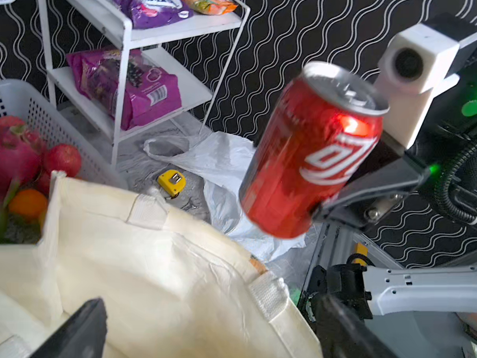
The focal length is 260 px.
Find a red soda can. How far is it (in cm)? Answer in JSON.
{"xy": [324, 128], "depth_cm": 14.4}
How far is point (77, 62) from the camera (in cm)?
46.5
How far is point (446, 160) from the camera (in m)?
0.251
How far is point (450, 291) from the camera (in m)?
0.392
